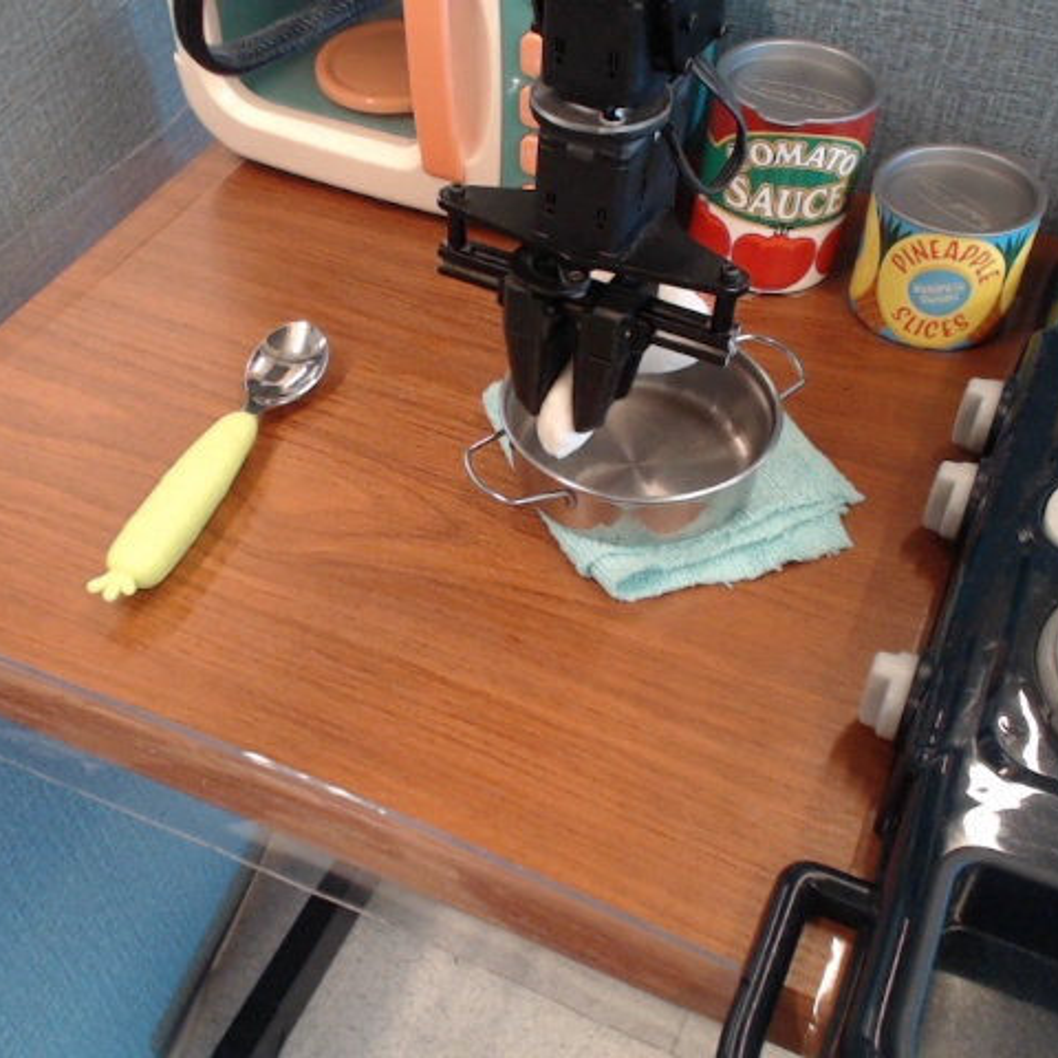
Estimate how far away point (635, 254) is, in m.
0.40
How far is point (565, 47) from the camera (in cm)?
36.4
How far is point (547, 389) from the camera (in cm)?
45.4
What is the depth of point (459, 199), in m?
0.42
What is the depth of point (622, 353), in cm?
41.4
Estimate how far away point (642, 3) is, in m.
0.35
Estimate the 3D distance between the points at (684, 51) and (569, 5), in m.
0.03
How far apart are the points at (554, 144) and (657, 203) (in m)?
0.05
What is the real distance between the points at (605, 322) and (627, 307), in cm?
0.8
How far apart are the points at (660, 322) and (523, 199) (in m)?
0.06
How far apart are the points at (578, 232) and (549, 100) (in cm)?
4.1
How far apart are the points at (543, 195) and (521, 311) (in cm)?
4.1
